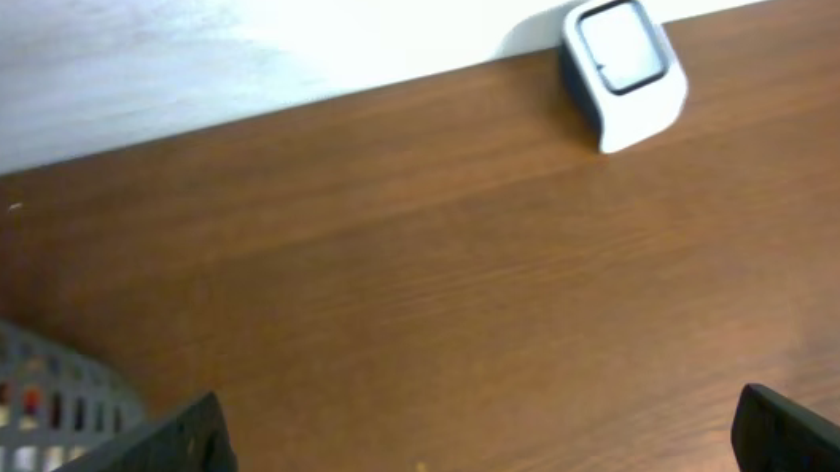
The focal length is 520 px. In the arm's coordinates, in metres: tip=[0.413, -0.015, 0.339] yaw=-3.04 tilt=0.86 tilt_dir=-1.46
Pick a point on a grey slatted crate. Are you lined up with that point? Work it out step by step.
Grey slatted crate: pixel (56, 402)
Spot straight below the gripper: (483, 448)
Gap right in the picture ≈ -0.260 m
Gap up in the picture ≈ 0.021 m
Picture right, in the arm's axes = (cos(yaw), sin(yaw)) = (cos(-3.04), sin(-3.04)) = (-0.995, -0.101)
Picture up, in the arm's axes = (-sin(yaw), cos(yaw)) = (0.101, -0.995)
Move = gap right × picture right + gap up × picture up = -0.260 × (-0.995, -0.101) + 0.021 × (0.101, -0.995) = (0.261, 0.005) m
Goal = tip + move = (0.413, -0.015) + (0.261, 0.005) = (0.674, -0.010) m
Length of the move = √(0.261² + 0.005²) = 0.261 m
Lined up (within 0.02 m)? 0.261 ≥ 0.02, so no
